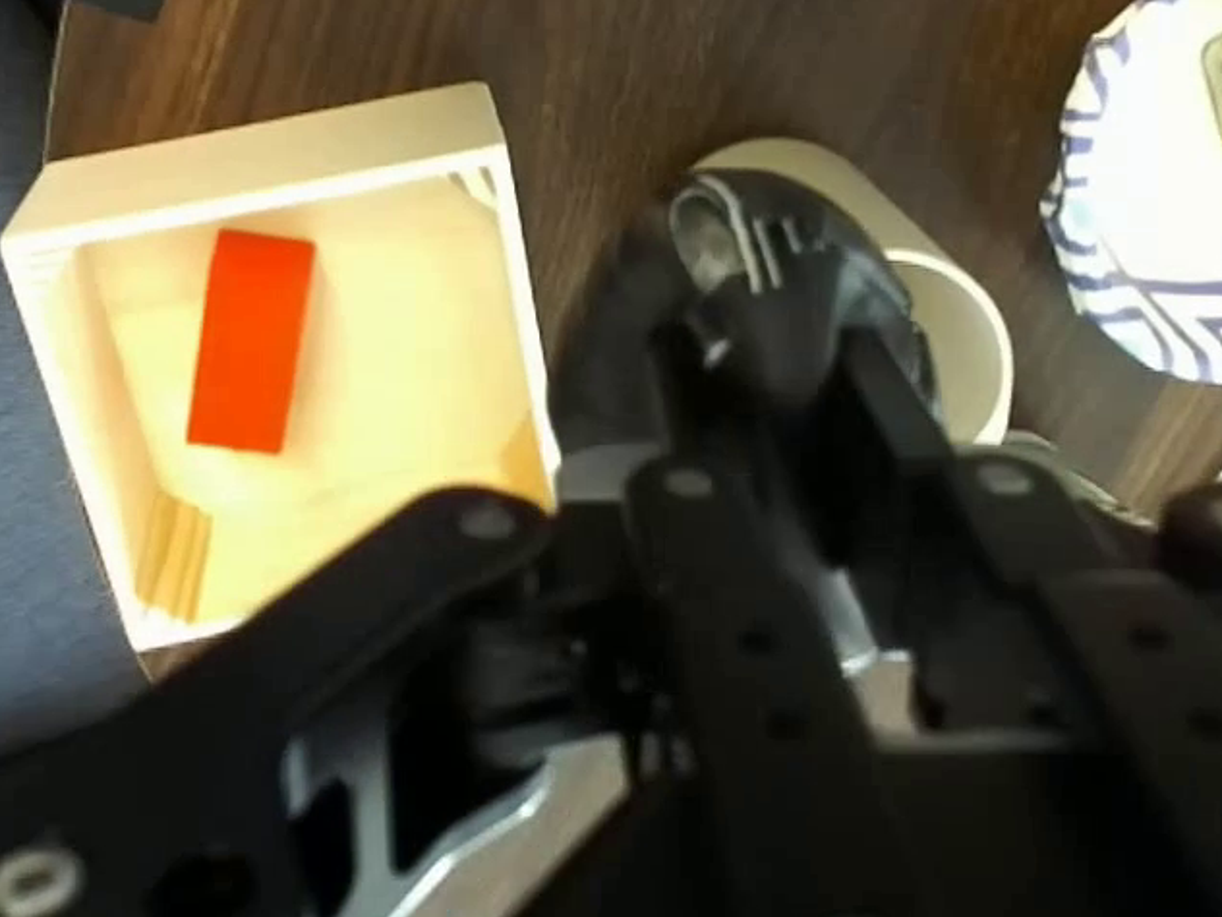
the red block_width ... 0.03 m.
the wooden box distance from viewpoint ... 0.39 m.
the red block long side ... 0.06 m.
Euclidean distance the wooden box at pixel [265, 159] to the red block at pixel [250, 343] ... 0.06 m.
